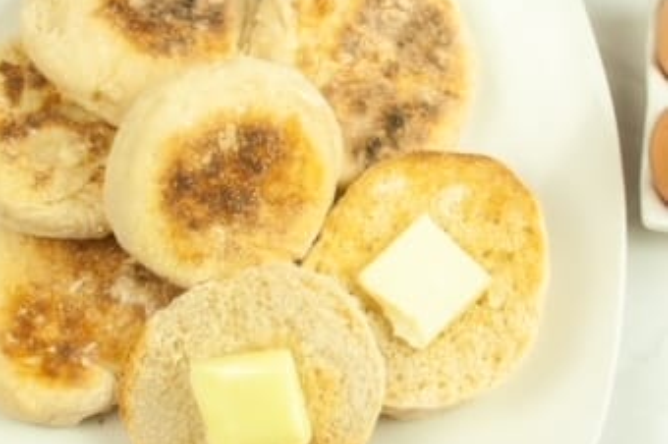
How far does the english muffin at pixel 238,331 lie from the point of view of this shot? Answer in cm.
83.0 cm
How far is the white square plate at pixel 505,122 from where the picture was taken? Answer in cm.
89.5 cm
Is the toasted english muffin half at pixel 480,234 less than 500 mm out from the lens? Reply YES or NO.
NO
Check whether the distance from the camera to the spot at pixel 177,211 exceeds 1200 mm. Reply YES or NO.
NO
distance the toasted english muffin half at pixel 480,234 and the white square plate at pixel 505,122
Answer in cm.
5.6 cm
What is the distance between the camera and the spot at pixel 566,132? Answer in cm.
88.8 cm
